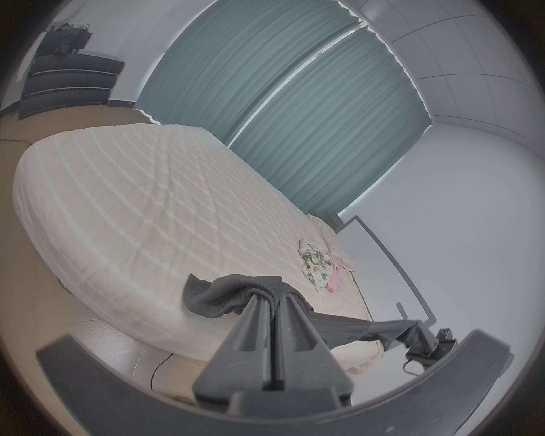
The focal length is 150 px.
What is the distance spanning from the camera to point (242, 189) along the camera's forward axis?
2.931 ft

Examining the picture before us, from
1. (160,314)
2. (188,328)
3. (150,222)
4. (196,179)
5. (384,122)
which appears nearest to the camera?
(160,314)

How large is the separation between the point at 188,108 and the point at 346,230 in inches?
98.35

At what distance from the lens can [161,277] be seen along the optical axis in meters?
0.261

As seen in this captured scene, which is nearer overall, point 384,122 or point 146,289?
point 146,289

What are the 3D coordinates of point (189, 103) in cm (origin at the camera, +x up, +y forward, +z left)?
(138.7, 135.8, 99.5)

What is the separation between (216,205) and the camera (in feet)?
1.965

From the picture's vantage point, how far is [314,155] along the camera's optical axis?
171.0 centimetres

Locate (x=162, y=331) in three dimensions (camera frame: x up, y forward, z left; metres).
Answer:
(-0.234, 0.211, 0.226)

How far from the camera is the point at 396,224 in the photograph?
125.1 centimetres

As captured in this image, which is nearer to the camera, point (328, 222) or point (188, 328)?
point (188, 328)

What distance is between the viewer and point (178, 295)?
265 millimetres

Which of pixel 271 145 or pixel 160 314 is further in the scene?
pixel 271 145

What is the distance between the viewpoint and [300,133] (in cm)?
157.8

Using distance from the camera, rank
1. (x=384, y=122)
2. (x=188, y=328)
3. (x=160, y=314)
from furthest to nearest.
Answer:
(x=384, y=122), (x=188, y=328), (x=160, y=314)

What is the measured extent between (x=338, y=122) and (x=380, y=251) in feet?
5.006

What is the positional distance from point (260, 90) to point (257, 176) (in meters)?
1.040

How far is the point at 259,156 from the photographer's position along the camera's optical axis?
5.649 feet

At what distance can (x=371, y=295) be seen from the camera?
1.044 metres

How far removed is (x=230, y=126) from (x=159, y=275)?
175.0cm

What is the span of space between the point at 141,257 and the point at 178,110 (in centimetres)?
202.0

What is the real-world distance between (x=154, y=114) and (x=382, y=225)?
3.137m

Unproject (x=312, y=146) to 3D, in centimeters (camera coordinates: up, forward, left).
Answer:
(86.9, 165.3, -50.0)
